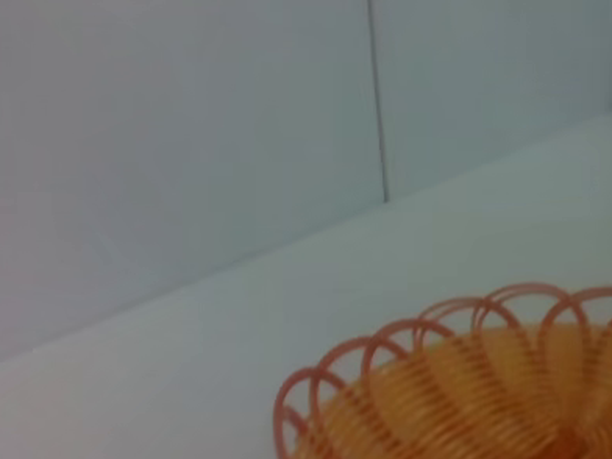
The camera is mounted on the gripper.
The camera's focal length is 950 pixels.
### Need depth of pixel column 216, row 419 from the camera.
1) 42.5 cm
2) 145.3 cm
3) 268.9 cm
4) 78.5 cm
1)

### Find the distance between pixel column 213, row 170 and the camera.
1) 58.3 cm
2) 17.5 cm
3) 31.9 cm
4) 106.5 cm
1)

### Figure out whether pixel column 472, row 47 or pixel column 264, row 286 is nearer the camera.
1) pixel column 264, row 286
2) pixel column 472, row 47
1)

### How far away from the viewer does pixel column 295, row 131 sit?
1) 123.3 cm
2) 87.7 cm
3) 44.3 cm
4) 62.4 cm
4)

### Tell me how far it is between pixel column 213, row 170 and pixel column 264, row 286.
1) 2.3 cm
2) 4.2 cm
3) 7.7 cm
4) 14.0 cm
3)

